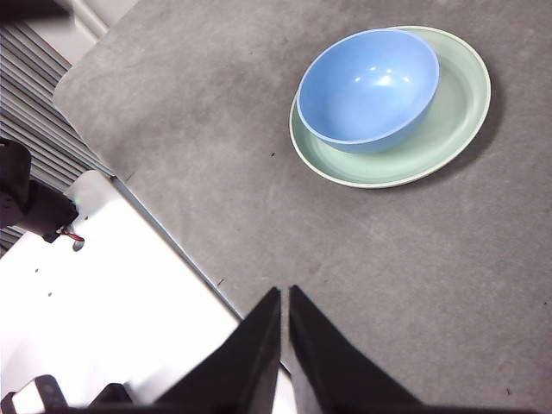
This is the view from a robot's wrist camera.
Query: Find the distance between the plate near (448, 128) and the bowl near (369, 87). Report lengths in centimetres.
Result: 9.8 cm
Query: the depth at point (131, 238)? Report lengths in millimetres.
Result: 478 mm
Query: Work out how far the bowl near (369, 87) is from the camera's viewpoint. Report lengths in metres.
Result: 0.424 m
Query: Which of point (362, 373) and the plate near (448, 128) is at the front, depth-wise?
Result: point (362, 373)
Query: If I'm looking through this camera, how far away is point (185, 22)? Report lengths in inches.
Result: 25.0 in
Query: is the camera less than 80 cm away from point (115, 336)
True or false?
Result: true
